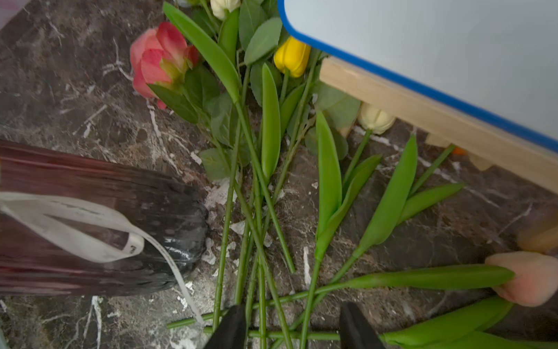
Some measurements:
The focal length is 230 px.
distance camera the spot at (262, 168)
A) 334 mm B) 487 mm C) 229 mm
C
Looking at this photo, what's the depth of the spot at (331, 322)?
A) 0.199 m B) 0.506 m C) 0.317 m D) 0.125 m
A
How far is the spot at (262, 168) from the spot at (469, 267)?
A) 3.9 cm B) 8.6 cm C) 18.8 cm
C
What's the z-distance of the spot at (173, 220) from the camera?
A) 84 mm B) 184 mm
B
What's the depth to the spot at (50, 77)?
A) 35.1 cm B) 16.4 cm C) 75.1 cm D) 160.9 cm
A
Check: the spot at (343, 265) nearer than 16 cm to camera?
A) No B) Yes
A
